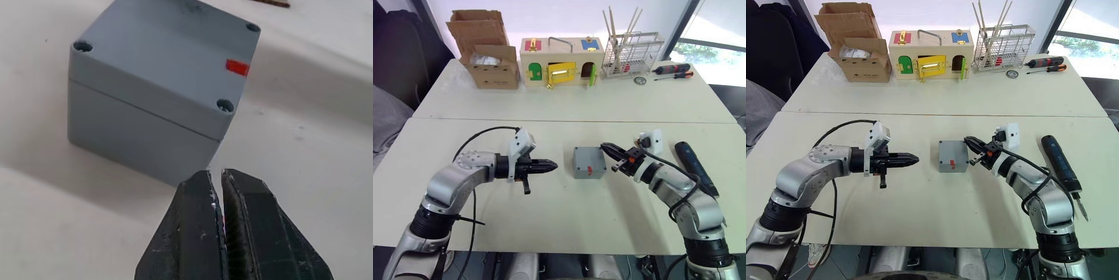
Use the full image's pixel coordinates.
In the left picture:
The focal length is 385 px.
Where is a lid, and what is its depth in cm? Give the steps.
Location: (161, 39)
Endpoints: (94, 23), (243, 86)
Span in the image = √((243 - 94)² + (86 - 23)²) = 162 px
Physical span ≈ 6.9 cm
Distance = focal length · physical span / span in the image = 385 · 6.9 / 162 = 16.4 cm
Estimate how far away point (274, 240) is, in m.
0.069
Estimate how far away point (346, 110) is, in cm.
27.0
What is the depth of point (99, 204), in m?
0.172
